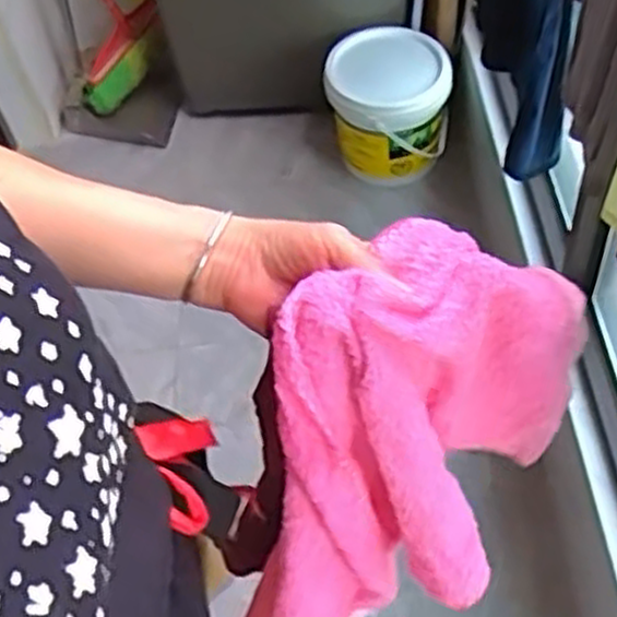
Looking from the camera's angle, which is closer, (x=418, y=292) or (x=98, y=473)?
(x=98, y=473)

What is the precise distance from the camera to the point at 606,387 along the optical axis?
120.2 centimetres

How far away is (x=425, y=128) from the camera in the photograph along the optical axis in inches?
66.63

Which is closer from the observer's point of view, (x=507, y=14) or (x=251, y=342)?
(x=507, y=14)

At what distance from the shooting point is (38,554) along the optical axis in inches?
11.21

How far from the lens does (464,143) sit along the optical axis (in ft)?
5.625

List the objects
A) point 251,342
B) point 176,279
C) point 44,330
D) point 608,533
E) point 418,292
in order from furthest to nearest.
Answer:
point 251,342 > point 608,533 > point 176,279 > point 418,292 > point 44,330

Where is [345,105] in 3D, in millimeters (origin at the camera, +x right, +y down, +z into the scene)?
(72, -398, 1643)

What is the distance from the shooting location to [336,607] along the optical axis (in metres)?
0.619

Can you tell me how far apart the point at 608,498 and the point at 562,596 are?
21.9 cm

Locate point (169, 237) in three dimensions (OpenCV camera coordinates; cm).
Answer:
(-7.9, -4.2, 49.9)

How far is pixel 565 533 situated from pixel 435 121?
2.746 ft

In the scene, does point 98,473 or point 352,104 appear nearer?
point 98,473

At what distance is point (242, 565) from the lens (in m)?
0.706

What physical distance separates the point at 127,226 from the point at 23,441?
0.227 meters

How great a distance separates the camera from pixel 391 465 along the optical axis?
19.91 inches

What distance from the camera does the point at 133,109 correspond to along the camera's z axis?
200.1 cm

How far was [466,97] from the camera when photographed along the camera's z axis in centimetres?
168.2

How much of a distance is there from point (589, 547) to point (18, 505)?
3.864 ft

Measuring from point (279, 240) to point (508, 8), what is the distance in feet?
3.909

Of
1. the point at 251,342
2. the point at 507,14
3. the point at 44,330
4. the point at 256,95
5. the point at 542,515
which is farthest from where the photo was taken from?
the point at 256,95

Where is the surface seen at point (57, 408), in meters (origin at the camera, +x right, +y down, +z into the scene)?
(-0.083, 0.033, 0.302)

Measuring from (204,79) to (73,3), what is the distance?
0.325 metres
